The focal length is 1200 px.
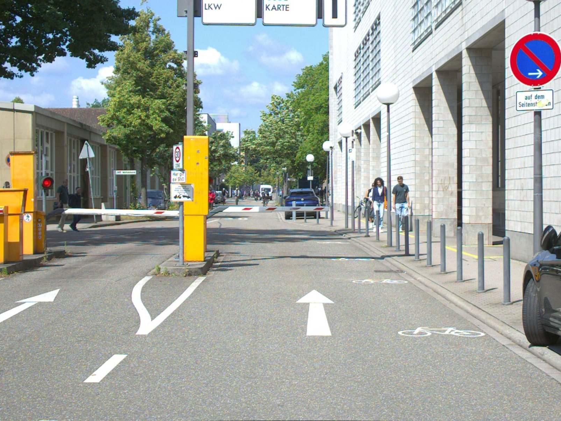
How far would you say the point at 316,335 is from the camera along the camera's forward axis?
12.2 meters

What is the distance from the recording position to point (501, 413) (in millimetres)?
8097

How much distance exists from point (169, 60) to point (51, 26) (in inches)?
1115

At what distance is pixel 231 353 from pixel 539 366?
9.01ft

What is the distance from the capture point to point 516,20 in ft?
78.3

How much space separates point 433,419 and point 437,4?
1168 inches

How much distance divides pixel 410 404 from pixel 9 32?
102 ft

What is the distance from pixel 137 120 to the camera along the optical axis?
5946 cm

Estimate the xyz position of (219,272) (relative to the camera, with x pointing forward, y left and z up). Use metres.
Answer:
(20.50, 1.03, -1.05)

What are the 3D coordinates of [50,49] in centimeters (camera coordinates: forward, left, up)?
(3782, 723, 502)

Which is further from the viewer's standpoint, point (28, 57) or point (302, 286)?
point (28, 57)

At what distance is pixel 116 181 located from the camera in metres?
73.1

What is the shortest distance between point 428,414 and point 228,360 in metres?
2.72

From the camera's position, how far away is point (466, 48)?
100ft

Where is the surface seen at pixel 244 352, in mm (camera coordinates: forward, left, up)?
(11001, 328, -1287)

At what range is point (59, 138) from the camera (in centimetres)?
5635

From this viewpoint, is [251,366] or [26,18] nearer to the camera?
[251,366]

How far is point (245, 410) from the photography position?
8.13 metres

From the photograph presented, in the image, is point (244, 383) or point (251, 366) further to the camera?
point (251, 366)

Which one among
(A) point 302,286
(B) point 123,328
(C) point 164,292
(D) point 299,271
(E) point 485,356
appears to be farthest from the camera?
(D) point 299,271

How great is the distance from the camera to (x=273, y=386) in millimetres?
9120

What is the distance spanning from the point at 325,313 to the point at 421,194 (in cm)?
2635

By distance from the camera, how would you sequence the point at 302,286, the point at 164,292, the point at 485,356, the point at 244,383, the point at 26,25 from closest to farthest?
the point at 244,383 < the point at 485,356 < the point at 164,292 < the point at 302,286 < the point at 26,25
